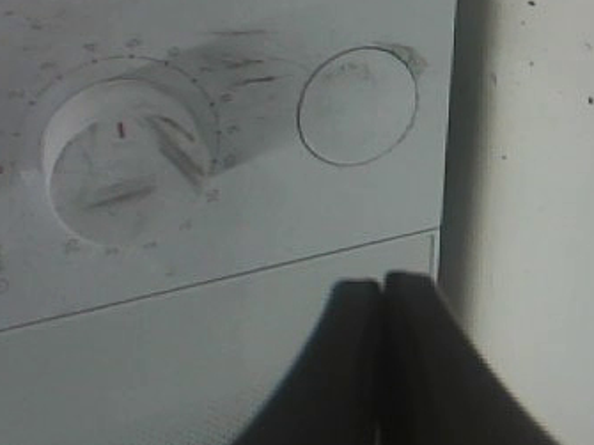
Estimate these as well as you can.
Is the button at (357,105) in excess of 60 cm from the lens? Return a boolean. False
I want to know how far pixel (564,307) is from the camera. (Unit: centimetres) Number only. 23.8
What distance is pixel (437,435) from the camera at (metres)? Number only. 0.081
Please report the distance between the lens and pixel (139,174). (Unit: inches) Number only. 8.3
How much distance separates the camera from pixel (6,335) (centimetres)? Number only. 24.0
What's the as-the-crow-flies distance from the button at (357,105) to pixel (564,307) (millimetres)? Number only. 78
